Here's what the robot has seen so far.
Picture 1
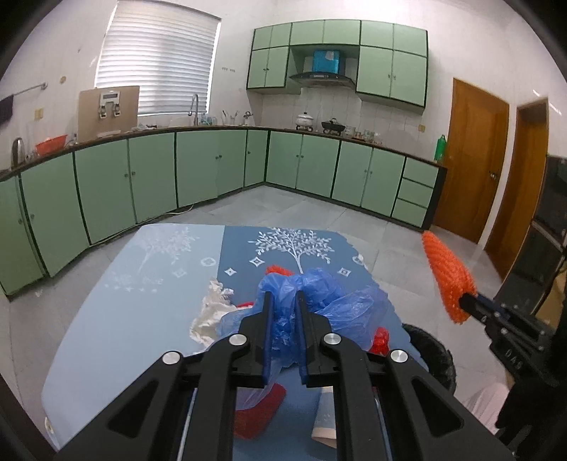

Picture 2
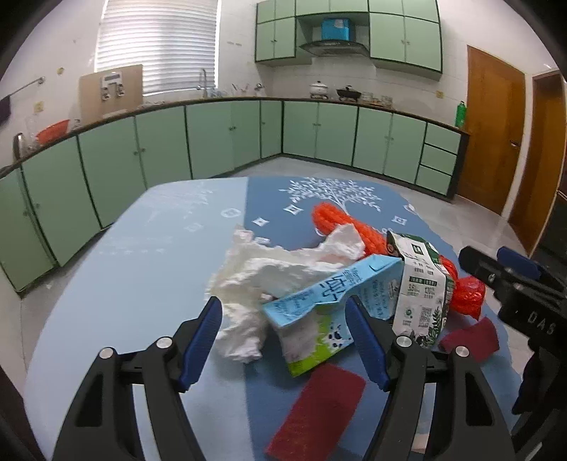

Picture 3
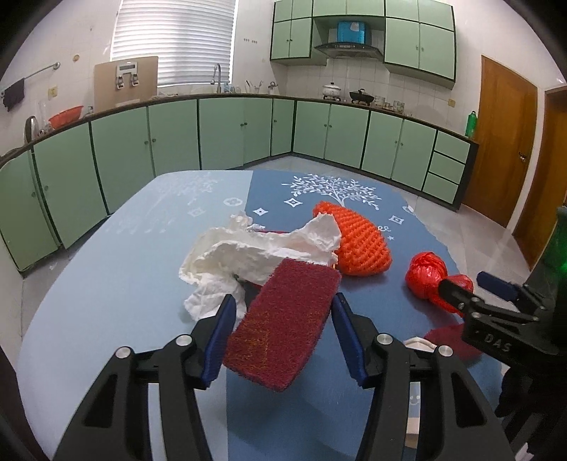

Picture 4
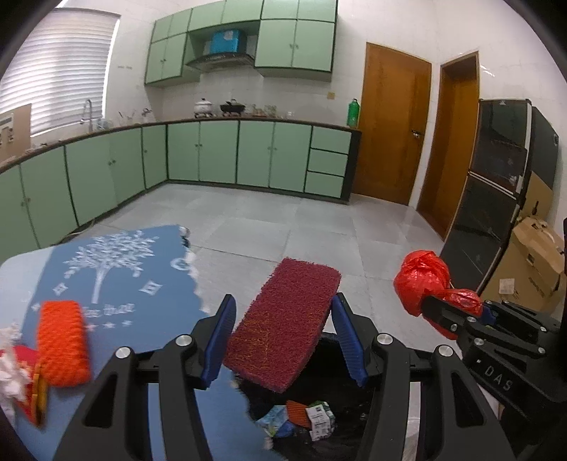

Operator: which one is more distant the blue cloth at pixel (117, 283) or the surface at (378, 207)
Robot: surface at (378, 207)
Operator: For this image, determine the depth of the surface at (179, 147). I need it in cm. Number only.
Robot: 209.1
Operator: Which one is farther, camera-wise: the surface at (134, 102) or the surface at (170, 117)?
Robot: surface at (170, 117)
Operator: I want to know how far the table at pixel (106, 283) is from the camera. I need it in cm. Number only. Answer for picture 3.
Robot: 19.1
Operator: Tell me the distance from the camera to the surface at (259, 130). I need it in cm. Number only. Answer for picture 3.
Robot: 201.3
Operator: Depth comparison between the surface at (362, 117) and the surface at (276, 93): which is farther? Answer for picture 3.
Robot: surface at (276, 93)
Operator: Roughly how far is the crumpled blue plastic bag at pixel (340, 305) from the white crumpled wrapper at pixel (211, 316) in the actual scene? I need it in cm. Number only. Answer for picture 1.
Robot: 17.9
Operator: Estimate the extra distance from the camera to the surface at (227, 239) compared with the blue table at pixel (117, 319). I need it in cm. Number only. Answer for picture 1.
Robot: 25.9
